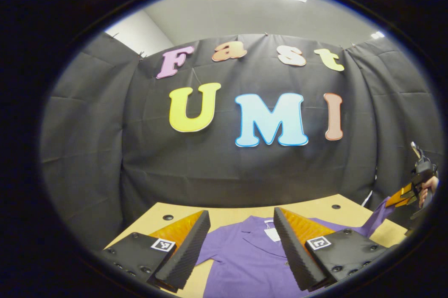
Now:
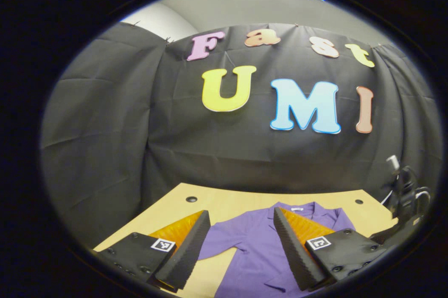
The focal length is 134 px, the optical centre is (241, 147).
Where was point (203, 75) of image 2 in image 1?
[170, 94]
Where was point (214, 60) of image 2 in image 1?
[182, 78]
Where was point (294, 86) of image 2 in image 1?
[258, 101]
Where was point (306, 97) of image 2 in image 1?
[271, 111]
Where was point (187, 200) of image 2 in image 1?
[164, 218]
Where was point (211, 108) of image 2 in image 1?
[178, 128]
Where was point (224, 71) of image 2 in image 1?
[190, 89]
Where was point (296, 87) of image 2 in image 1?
[260, 101]
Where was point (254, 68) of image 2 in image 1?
[218, 85]
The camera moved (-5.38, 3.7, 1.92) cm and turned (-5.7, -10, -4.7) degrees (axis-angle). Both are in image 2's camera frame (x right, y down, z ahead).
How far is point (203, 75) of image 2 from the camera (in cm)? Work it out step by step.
Same point in image 1: (170, 94)
Lens distortion: too large to triangulate
Depth by eye ≈ 78.5 cm
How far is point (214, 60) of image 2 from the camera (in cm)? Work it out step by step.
Same point in image 1: (182, 78)
Lens distortion: too large to triangulate
Depth by eye ≈ 78.8 cm
